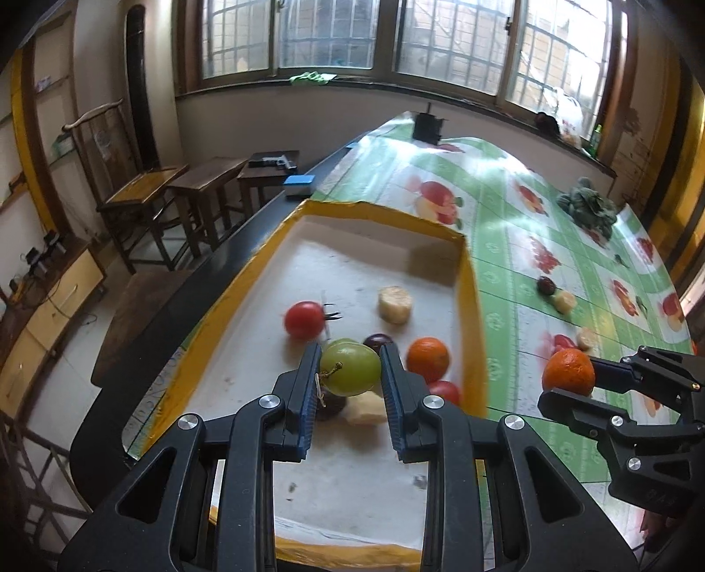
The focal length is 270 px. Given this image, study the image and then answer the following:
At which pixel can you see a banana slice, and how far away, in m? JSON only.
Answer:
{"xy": [395, 305], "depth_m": 0.228}

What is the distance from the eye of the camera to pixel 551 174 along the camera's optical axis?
102.5 cm

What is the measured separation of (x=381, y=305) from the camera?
0.23 metres

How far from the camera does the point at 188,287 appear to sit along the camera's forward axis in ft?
0.80

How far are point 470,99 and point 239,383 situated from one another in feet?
4.88

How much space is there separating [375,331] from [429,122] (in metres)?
0.44

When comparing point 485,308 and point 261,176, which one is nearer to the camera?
point 485,308

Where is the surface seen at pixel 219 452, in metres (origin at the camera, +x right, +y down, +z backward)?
(-0.039, 0.049, -0.064)

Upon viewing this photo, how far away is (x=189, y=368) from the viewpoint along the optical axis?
15.2 cm

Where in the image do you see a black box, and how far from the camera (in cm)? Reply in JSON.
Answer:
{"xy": [426, 126], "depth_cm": 44.9}

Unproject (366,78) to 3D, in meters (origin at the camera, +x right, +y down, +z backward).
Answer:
(0.091, -1.078, -1.097)

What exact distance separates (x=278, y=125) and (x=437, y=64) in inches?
37.11

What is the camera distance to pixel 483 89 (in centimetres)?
103.2

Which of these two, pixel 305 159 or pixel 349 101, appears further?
pixel 305 159

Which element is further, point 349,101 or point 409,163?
point 349,101

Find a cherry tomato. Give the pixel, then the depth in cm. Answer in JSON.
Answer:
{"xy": [302, 319], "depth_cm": 19.8}

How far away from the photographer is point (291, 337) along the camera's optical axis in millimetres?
213

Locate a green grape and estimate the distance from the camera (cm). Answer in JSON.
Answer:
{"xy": [349, 368], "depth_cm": 10.6}

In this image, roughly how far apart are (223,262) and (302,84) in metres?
1.29

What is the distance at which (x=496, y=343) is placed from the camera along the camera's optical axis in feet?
0.75

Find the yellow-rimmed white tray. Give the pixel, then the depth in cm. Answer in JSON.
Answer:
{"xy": [467, 291], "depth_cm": 22.8}

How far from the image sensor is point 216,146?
144.1 centimetres
